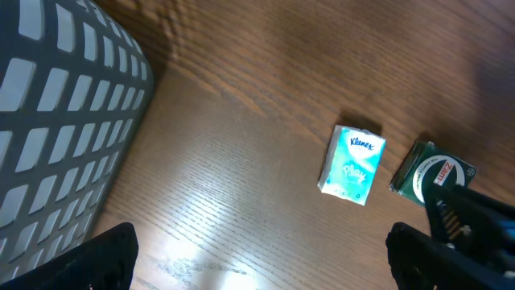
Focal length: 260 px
### To set a cup down as far from the teal tissue packet seen at 356,146 as possible, which side of the image should it go on, right or left?
Left

### For a grab at the centre of this view, which way should the robot correct to get the grey slatted basket seen at 77,80, right or left?
Left

### Which half of a mirrored copy of this photo contains the part of the grey slatted basket seen at 77,80, left or right?
Right

### If only the left half of the picture were blacked out, would the teal tissue packet seen at 356,146 be mostly blacked out too?
No

